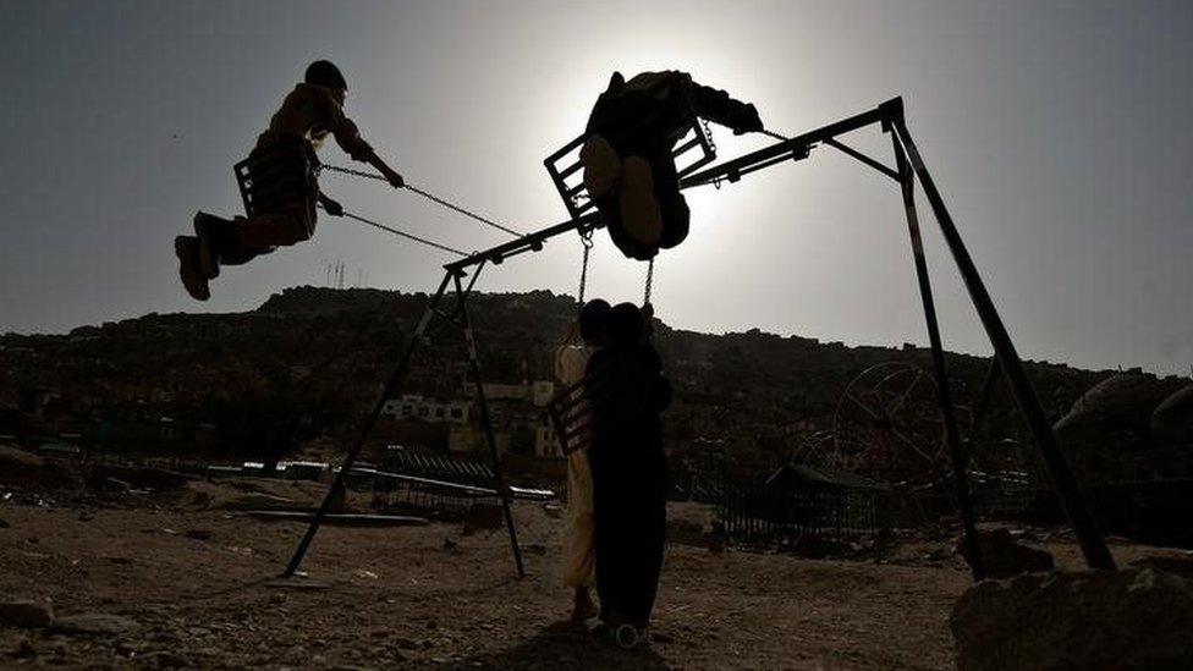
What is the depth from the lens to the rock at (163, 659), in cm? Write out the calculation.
Opposite edges: (143, 661), (189, 661)
True size parallel to the image plane ~ 19.1 cm
Apparent size = 189 - 143 = 46 px
Focal length ~ 680 px
Depth = focal length * true size / apparent size = 680 * 19.1 / 46 = 282.3 cm
